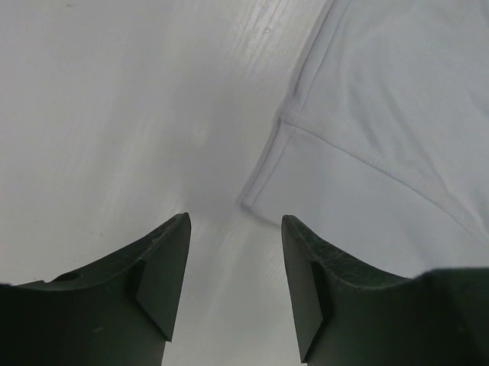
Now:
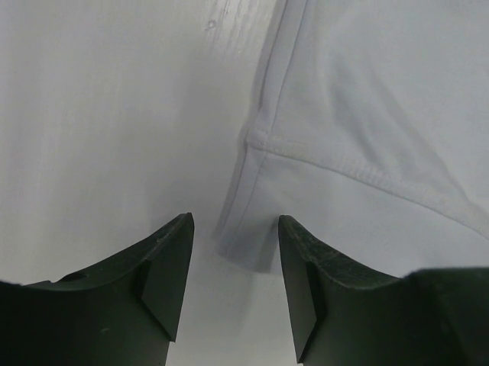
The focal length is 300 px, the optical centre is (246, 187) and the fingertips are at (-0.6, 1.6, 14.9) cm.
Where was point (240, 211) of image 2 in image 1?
[268, 171]
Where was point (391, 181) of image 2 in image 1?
[387, 163]
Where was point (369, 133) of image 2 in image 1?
[373, 123]
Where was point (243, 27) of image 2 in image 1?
[289, 35]
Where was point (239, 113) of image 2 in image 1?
[278, 96]
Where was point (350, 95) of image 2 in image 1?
[362, 94]
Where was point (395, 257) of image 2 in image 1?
[383, 230]
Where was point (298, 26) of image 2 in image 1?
[330, 39]
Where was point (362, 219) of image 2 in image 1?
[361, 193]
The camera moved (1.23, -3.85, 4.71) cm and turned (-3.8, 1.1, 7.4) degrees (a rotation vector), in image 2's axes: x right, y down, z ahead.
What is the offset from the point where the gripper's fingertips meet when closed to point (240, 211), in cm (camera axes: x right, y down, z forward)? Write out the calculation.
In image 1: (268, 171)
Lens distortion: small
With the camera's turn undone = (268, 171) rotated by (3.8, -1.1, -7.4) degrees = (259, 149)
Parallax in y = 149 - 211 = -62 px
Pixels from centre = 149 - 187 = -38 px
Depth = (focal length * move down - pixels from centre * move ahead) / parallax = (300 * (-3.85) - (-38) * 4.71) / (-62) = (-1155 - (-178.98)) / (-62) = -976.02 / (-62) = 15.7 cm
Right of the camera = (x - centre x) * depth / focal length = (240 - 246) * 15.7 / 300 = -0.3 cm
Down from the camera = (y - centre y) * depth / focal length = (211 - 187) * 15.7 / 300 = 1.3 cm
From the fingertips = (right, down, depth) - fingertips = (-0.3, 1.3, 15.7) - (-0.6, 1.6, 14.9) = (0.3, -0.3, 0.8) cm
Would closing now pinch that exact spot? maybe
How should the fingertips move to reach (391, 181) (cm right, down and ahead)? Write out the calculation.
In image 1: (387, 163)
Lens distortion: small
With the camera's turn undone = (387, 163) rotated by (3.8, -1.1, -7.4) degrees = (376, 126)
Parallax in y = 126 - 181 = -55 px
Pixels from centre = 126 - 187 = -61 px
Depth = (focal length * move down - pixels from centre * move ahead) / parallax = (300 * (-3.85) - (-61) * 4.71) / (-55) = (-1155 - (-287.31)) / (-55) = -867.69 / (-55) = 15.8 cm
Right of the camera = (x - centre x) * depth / focal length = (391 - 246) * 15.8 / 300 = 7.6 cm
Down from the camera = (y - centre y) * depth / focal length = (181 - 187) * 15.8 / 300 = -0.3 cm
From the fingertips = (right, down, depth) - fingertips = (7.6, -0.3, 15.8) - (-0.6, 1.6, 14.9) = (8.2, -1.9, 0.9) cm
Would closing now pinch that exact spot? no
